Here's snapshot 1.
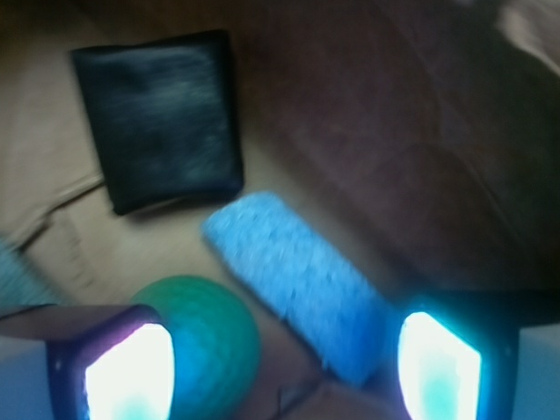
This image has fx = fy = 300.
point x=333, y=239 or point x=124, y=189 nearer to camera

Point x=124, y=189.

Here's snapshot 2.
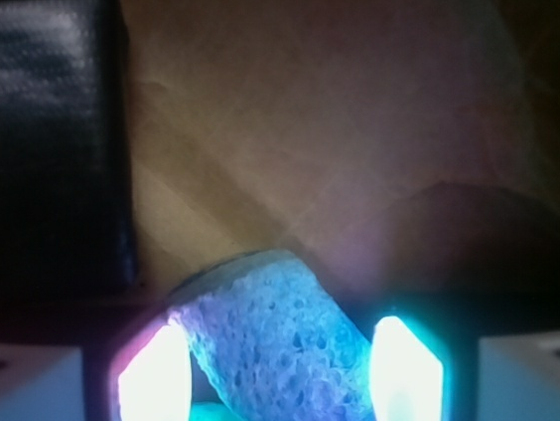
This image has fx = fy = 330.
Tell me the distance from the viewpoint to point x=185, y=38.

That's 6.7 cm.

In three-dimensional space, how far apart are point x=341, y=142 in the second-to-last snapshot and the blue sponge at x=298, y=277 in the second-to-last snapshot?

The distance is about 5.2 cm.

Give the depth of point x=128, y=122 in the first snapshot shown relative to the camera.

I'd estimate 8.2 cm.

